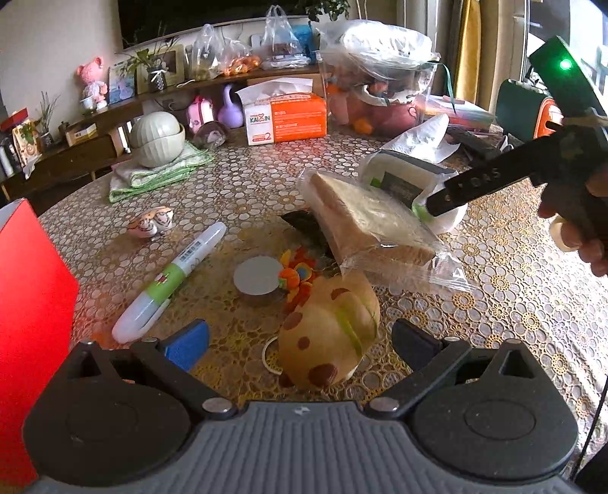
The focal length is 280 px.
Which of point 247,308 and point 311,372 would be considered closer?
point 311,372

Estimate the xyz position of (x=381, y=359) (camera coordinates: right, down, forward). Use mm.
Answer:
(50, 67, 167)

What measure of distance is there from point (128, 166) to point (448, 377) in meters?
0.493

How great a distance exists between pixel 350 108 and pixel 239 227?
1.015 feet

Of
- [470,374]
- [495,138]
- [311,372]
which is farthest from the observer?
[495,138]

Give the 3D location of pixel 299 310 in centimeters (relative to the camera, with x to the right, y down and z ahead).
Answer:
(-0.1, 2.9, 14.3)

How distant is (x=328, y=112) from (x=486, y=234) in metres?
0.347

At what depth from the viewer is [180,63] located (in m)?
1.342

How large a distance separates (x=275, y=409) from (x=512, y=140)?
72.3 centimetres

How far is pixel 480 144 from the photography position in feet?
1.185

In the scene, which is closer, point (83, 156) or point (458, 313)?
point (458, 313)

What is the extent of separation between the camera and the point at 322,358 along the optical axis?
12.4cm

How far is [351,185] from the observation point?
0.732 ft

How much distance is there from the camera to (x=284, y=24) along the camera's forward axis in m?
1.229

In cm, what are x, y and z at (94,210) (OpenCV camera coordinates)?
(-30.2, -6.3, 33.2)

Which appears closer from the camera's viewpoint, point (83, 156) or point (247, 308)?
point (247, 308)

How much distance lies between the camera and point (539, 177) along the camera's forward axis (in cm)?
13.1

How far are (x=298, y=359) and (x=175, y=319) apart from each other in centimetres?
11.7

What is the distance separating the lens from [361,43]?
1.065ft

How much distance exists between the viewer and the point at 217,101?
1412 millimetres

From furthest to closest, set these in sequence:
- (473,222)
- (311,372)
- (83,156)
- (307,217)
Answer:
(83,156), (473,222), (307,217), (311,372)

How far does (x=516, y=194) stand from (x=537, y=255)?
0.449ft

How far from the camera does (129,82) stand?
1.327 metres
